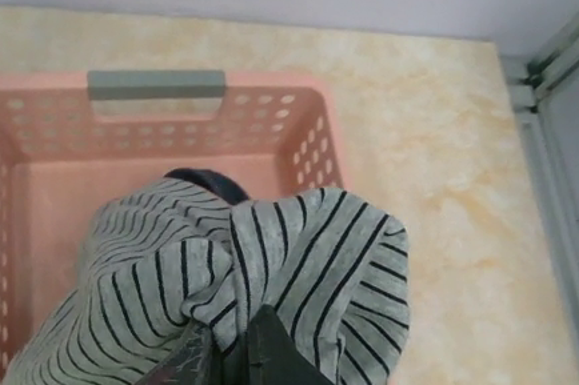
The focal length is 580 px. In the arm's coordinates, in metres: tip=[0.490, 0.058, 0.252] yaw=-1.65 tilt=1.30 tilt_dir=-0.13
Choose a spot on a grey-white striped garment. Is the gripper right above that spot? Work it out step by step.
Grey-white striped garment: pixel (190, 257)
Where the gripper would land: (243, 313)
Gap right in the picture ≈ -0.016 m
Gap up in the picture ≈ 0.009 m
Picture right, in the arm's axes = (cos(yaw), sin(yaw)) = (cos(-1.65), sin(-1.65)) = (-0.079, -0.997)
Picture up, in the arm's axes = (-sin(yaw), cos(yaw)) = (0.997, -0.079)
Move = gap right * picture right + gap up * picture up = -0.016 * (-0.079, -0.997) + 0.009 * (0.997, -0.079) = (0.010, 0.015) m
Target = tip + move = (0.490, 0.058) + (0.010, 0.015) = (0.500, 0.073) m
Distance to move = sqrt(0.010^2 + 0.015^2) = 0.018 m
Lined up (within 0.02 m)? 0.018 < 0.02, so yes
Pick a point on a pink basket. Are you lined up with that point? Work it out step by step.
Pink basket: pixel (56, 157)
Where the gripper would land: (243, 313)
Gap right in the picture ≈ -0.092 m
Gap up in the picture ≈ 0.163 m
Picture right, in the arm's axes = (cos(yaw), sin(yaw)) = (cos(-1.65), sin(-1.65)) = (-0.079, -0.997)
Picture up, in the arm's axes = (-sin(yaw), cos(yaw)) = (0.997, -0.079)
Move = gap right * picture right + gap up * picture up = -0.092 * (-0.079, -0.997) + 0.163 * (0.997, -0.079) = (0.170, 0.079) m
Target = tip + move = (0.490, 0.058) + (0.170, 0.079) = (0.660, 0.137) m
Distance to move = sqrt(0.170^2 + 0.079^2) = 0.187 m
Lined up (within 0.02 m)? 0.187 >= 0.02, so no
